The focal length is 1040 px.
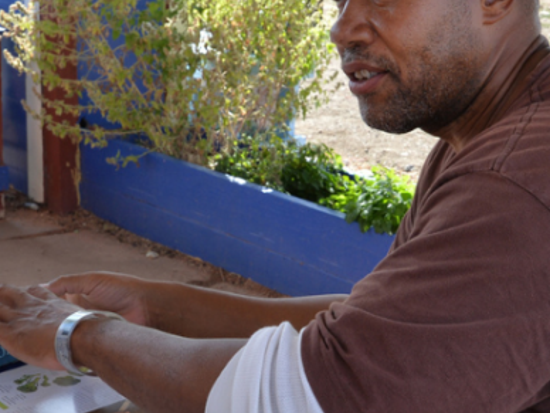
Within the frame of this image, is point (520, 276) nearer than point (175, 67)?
Yes

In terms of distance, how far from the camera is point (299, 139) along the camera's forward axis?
4472mm

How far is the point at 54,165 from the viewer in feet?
15.8

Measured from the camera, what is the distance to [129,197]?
4592 millimetres

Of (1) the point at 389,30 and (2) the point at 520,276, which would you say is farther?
(1) the point at 389,30

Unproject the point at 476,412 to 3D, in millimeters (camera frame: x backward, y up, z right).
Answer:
(-1007, -201, 197)

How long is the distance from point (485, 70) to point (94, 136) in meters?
3.33

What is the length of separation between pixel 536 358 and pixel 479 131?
0.48 m

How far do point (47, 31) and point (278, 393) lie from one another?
134 inches

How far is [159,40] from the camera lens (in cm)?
423

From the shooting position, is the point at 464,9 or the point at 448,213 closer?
the point at 448,213

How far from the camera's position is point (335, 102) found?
671cm

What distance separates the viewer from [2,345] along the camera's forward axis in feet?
4.70

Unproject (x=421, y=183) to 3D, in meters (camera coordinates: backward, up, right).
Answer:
(-1.52, 0.03, 0.21)

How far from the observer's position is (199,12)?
14.0 feet

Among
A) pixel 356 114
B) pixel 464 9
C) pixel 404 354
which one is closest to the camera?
pixel 404 354

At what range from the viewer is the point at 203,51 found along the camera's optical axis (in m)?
4.24

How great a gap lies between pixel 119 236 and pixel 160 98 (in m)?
0.65

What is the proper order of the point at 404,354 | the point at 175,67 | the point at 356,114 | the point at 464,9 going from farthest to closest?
the point at 356,114 → the point at 175,67 → the point at 464,9 → the point at 404,354

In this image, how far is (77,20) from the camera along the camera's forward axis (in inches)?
171

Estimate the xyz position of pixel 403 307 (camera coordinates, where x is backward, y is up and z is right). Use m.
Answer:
(-1.02, -0.10, 0.13)

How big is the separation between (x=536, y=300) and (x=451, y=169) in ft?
0.64

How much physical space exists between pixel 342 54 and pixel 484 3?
200 mm
